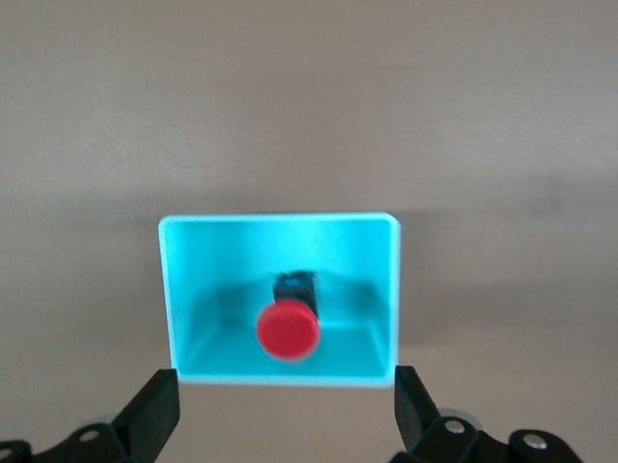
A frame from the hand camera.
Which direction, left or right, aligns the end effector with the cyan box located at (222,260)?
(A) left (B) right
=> (A)
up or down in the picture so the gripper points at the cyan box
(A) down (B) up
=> (B)
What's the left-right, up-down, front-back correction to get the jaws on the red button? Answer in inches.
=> 0 inches left / 0 inches up / 2 inches forward.
